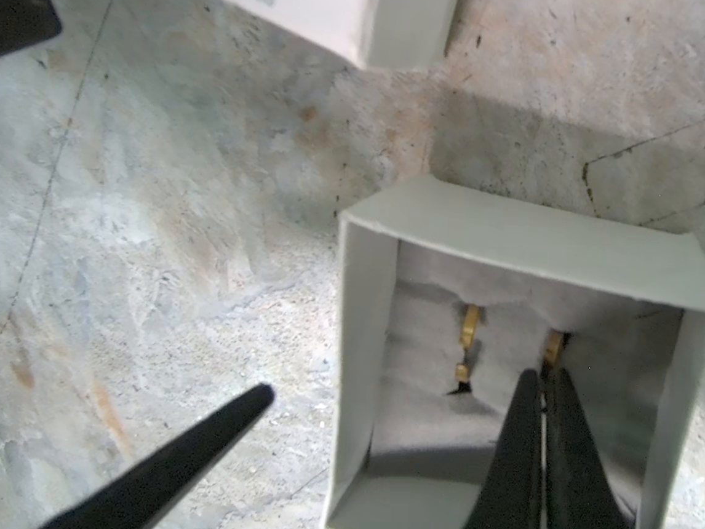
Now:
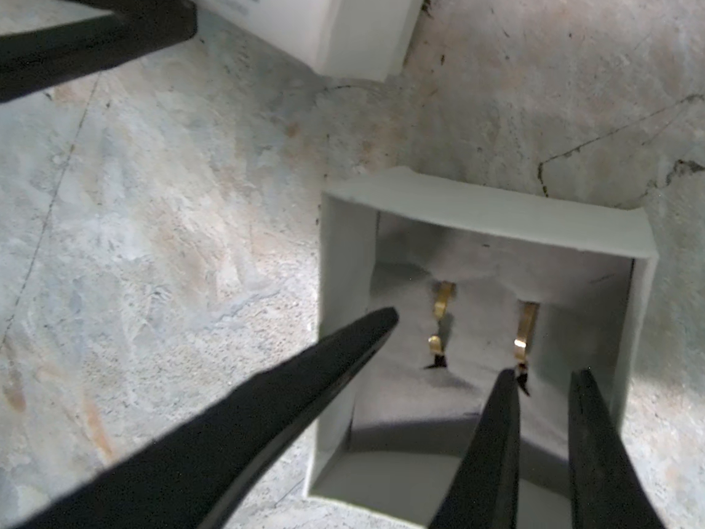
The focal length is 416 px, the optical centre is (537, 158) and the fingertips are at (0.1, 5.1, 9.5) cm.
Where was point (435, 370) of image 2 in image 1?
[459, 396]
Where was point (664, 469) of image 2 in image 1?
[704, 490]
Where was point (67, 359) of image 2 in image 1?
[74, 339]
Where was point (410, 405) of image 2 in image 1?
[431, 432]
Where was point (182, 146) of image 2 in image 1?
[188, 125]
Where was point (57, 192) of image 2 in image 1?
[56, 167]
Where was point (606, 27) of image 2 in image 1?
[671, 12]
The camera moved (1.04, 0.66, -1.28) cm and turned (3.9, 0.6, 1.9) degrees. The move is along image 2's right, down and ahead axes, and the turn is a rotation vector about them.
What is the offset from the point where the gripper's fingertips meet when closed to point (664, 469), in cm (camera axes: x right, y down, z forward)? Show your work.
Same point in image 1: (704, 490)
Lens distortion: small
Without the rotation = (704, 490) rotated by (-3.9, -0.6, -1.9) degrees = (721, 531)
Disparity in y = 531 - 469 = 62 px
Pixels from centre = 531 - 158 = 373 px
Depth = (focal length * move down - pixels from centre * move ahead) / disparity = (416 * 0.66 - 373 * (-1.28)) / 62 = (274.56 - (-477.44)) / 62 = 752 / 62 = 12.1 cm
Right of the camera ~ 3.7 cm
Down from the camera ~ 8.4 cm
Offset = (right, down, depth) - fingertips = (3.7, 8.4, 12.1) - (0.1, 5.1, 9.5) = (3.6, 3.3, 2.6) cm
Between the fingers? no
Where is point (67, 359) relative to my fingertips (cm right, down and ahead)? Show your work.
Same point in image 1: (74, 339)
Lens distortion: small
Without the rotation = (74, 339) rotated by (-3.9, -0.6, -1.9) degrees = (55, 393)
Disparity in y = 393 - 359 = 34 px
Pixels from centre = 393 - 158 = 235 px
Depth = (focal length * move down - pixels from centre * move ahead) / disparity = (416 * 0.66 - 235 * (-1.28)) / 34 = (274.56 - (-300.8)) / 34 = 575.36 / 34 = 16.9 cm
Right of the camera ~ -19.2 cm
Down from the camera ~ 7.6 cm
Offset = (right, down, depth) - fingertips = (-19.2, 7.6, 16.9) - (0.1, 5.1, 9.5) = (-19.3, 2.5, 7.4) cm
Between the fingers? no
